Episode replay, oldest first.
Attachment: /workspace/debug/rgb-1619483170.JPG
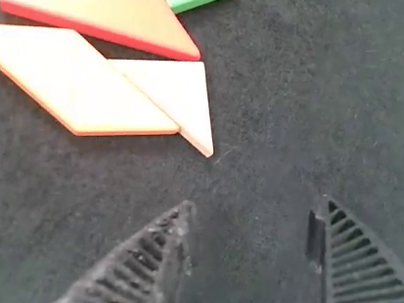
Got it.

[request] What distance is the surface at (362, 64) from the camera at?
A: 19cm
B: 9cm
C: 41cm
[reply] A
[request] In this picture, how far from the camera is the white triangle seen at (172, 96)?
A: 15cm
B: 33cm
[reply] A
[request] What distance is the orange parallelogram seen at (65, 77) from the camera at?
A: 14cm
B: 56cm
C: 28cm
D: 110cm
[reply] A
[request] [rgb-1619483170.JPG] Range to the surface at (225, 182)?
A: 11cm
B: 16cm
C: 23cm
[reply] B
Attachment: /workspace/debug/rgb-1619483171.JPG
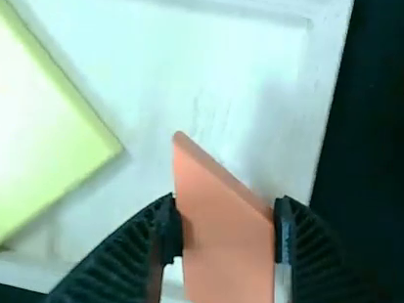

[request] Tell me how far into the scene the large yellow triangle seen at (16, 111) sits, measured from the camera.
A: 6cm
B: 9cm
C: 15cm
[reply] C
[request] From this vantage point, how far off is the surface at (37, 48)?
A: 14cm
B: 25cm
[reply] A
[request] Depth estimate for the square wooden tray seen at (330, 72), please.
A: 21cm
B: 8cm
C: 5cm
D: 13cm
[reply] D
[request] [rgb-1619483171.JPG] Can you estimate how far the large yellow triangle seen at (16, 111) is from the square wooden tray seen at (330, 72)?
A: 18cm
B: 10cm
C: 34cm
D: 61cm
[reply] B
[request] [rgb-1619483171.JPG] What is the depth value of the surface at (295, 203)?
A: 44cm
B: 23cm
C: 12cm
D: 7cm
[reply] C
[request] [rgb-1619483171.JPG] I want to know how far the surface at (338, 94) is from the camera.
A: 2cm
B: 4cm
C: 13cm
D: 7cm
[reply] C
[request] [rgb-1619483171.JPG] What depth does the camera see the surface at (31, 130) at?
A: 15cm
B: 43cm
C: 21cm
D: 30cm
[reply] A
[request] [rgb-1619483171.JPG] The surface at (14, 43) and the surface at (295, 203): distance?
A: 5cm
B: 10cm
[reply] B
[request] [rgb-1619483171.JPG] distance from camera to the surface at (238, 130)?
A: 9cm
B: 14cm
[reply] B
